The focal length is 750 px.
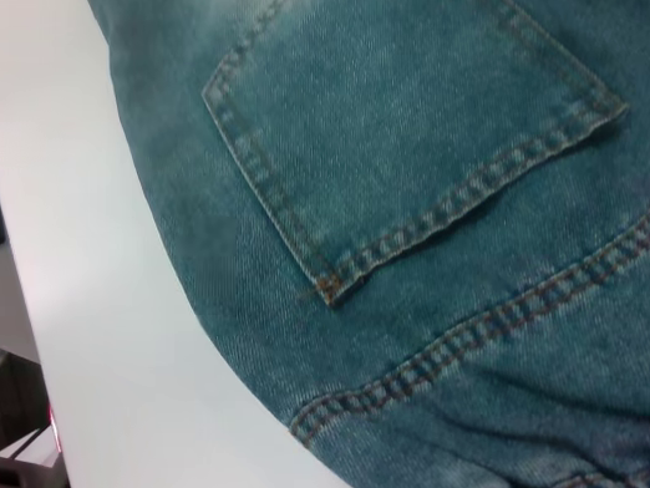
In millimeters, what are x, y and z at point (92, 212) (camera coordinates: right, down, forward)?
(-94, -13, 306)

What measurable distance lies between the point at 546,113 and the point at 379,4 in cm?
8.4

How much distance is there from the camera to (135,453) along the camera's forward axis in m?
0.258

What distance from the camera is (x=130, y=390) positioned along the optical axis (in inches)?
10.56

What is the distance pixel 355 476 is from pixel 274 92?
0.486ft

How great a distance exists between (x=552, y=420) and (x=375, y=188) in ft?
0.315

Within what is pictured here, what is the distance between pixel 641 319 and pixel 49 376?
0.674 feet

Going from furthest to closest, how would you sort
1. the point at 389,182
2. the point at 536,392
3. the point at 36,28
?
the point at 36,28 → the point at 389,182 → the point at 536,392

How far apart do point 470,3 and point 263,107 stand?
0.087 metres

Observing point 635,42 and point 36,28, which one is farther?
point 36,28

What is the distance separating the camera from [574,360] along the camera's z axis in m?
0.217

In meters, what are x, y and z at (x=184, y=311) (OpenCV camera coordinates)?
(-0.051, 0.025, 0.274)

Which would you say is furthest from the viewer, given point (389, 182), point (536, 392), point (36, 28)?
point (36, 28)

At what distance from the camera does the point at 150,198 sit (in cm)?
29.4

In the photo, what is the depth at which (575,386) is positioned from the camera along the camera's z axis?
0.706ft

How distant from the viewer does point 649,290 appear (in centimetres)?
21.9

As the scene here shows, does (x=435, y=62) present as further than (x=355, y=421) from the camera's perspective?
Yes

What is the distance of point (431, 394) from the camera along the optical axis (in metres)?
0.228

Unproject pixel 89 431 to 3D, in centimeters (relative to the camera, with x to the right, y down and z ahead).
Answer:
(-8.3, 6.6, 26.8)

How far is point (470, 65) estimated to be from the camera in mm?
270

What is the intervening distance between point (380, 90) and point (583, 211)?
0.286ft

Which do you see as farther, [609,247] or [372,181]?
[372,181]

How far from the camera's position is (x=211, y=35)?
0.318 meters
